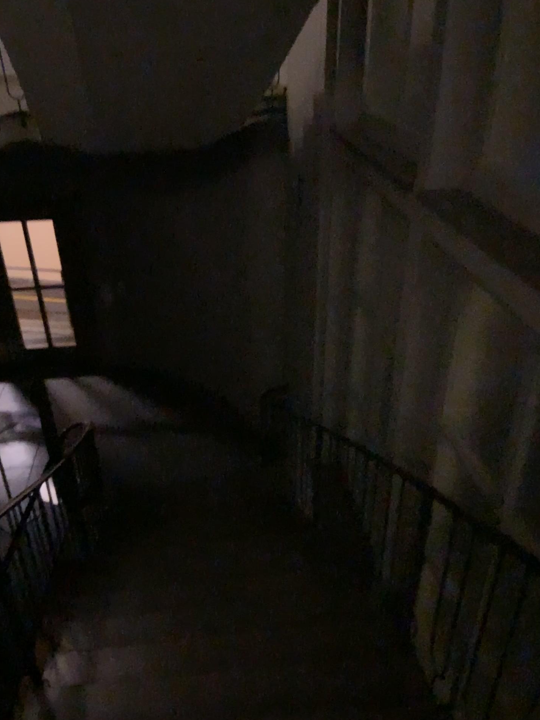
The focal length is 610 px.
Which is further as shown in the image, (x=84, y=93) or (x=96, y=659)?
(x=84, y=93)

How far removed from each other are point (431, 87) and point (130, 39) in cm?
142

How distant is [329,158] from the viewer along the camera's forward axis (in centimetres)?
420

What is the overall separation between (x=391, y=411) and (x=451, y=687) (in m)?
1.84

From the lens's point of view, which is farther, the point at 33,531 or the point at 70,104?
the point at 70,104

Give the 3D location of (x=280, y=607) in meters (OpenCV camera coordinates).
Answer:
(0.06, 1.31, 3.22)

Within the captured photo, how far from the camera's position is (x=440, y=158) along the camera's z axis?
2.53 m

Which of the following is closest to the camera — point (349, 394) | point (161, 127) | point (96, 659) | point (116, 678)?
point (116, 678)

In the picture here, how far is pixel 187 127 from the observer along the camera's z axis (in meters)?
4.17

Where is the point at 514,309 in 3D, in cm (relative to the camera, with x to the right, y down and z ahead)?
(80, -17, 199)

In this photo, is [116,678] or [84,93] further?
[84,93]

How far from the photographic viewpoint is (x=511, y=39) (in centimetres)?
227

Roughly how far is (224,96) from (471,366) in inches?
87.2

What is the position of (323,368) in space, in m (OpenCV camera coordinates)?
(0.44, 0.07, 4.94)

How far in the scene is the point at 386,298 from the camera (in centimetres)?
387

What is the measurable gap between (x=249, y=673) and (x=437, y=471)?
1.34m

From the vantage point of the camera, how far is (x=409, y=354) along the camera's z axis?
119 inches

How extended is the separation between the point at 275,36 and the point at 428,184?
124 cm

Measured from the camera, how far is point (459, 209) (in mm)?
2419

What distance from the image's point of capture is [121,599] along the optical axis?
344 cm

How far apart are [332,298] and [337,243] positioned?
430 millimetres

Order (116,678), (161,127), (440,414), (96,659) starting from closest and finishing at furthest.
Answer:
(116,678), (96,659), (440,414), (161,127)

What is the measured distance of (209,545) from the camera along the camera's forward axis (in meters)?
4.19
